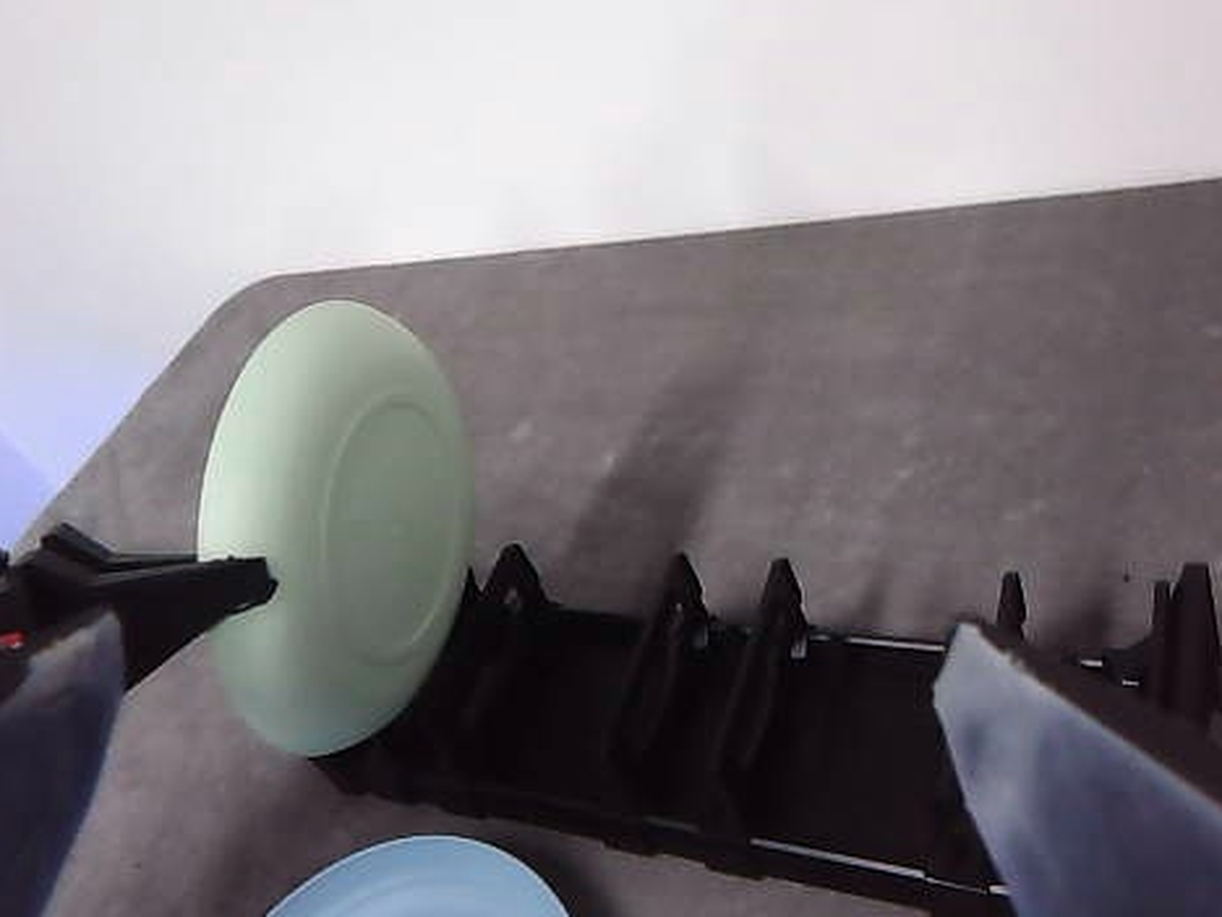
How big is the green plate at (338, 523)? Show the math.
Real size ~ 19.1 cm
Edges: (335, 301), (335, 753)
Size in pixels = 753 - 301 = 452 px
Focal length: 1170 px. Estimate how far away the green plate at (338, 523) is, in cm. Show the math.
Distance = focal length * real size / size in pixels = 1170 * 19.1 / 452 = 49.4 cm
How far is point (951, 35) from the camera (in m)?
0.702
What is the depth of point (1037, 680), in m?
0.112
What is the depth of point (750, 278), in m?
0.807
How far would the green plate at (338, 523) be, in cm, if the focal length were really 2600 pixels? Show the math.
Distance = focal length * real size / size in pixels = 2600 * 19.1 / 452 = 109.9 cm
